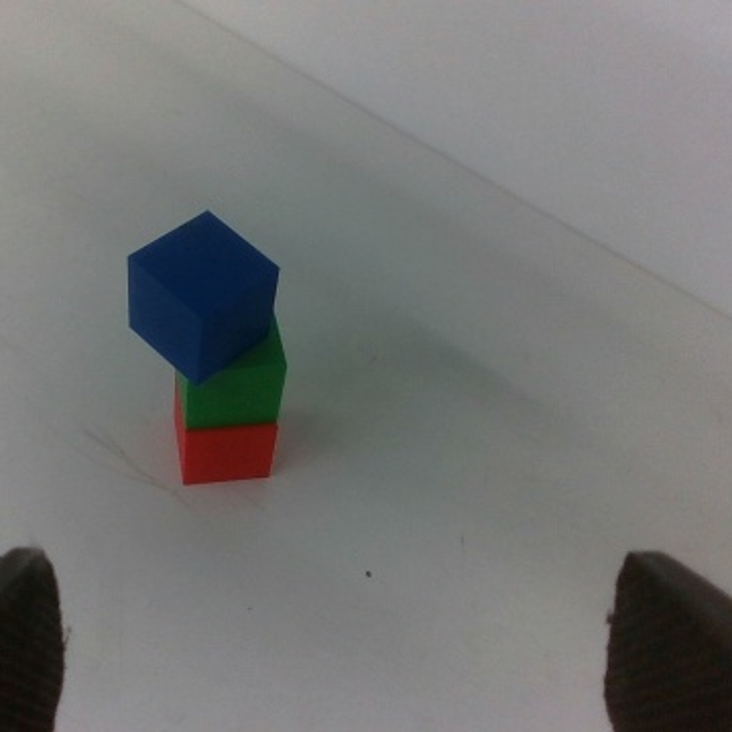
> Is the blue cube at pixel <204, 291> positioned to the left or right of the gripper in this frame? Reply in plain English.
Left, I think.
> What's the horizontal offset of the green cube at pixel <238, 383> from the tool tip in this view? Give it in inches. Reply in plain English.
Roughly 1.2 in left for the green cube at pixel <238, 383>.
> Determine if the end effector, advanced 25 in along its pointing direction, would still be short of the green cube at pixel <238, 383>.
no
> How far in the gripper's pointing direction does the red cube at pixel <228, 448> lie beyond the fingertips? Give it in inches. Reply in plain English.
Looks like 13.9 in.
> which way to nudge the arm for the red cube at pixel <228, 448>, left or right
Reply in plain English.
Left, judging by the image.
